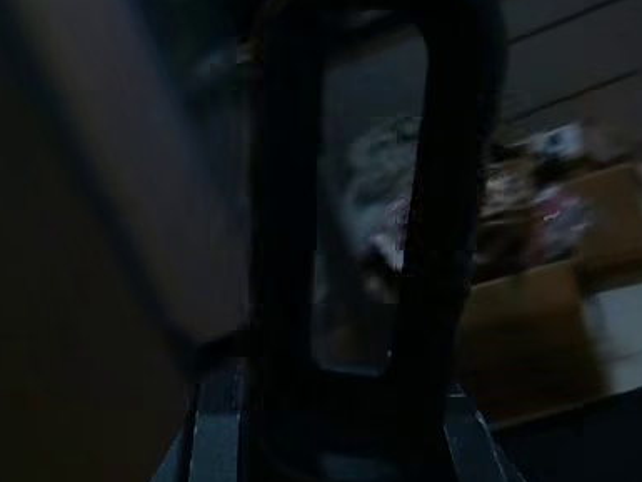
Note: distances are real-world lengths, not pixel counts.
Could you work out the distance between pixel [471, 469] and pixel [255, 444]? 2.4 centimeters
what is distance of pixel [477, 154] to the camera 6.9 centimeters
camera to pixel [194, 464] distance pls 7.2 centimeters
From the camera, how far is pixel [255, 444]? 7.6 centimeters
what depth is pixel [461, 457] at 7.7 centimeters
Where along the depth axis is pixel [484, 125], counting from the camera? 6.9 centimeters
